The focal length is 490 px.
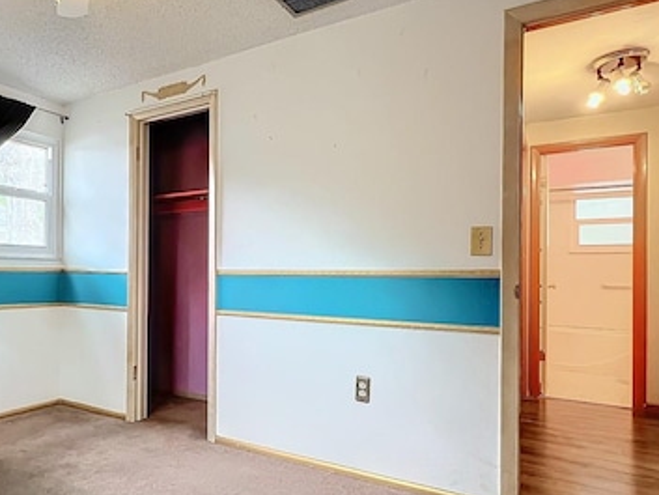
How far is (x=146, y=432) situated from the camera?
289 cm

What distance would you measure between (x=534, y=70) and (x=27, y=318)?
12.2 feet

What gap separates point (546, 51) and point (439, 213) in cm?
138

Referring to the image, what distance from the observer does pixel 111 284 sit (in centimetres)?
326

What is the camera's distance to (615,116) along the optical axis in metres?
4.42

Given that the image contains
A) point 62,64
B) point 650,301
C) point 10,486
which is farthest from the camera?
point 650,301

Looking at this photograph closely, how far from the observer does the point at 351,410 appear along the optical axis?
251cm

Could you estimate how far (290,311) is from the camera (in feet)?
8.85

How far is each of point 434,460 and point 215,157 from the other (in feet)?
6.52

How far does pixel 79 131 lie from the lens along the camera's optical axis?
3457 mm

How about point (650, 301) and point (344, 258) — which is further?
point (650, 301)

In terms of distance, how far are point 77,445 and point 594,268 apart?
4385 mm

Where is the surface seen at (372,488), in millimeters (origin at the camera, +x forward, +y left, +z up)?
(2348, -177, -1137)

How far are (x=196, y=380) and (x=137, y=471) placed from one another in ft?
5.20

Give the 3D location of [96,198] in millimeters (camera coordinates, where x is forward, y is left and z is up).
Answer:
(3347, 1715, 355)

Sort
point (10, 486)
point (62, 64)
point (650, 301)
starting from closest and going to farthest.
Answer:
point (10, 486) → point (62, 64) → point (650, 301)

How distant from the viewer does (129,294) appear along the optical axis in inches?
125

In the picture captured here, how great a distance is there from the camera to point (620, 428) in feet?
12.2

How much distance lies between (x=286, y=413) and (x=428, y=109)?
1.69m

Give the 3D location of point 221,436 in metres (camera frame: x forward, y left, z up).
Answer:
(2.80, 0.66, -1.13)

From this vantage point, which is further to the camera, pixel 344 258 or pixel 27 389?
pixel 27 389

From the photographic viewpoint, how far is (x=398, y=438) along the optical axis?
2402 mm
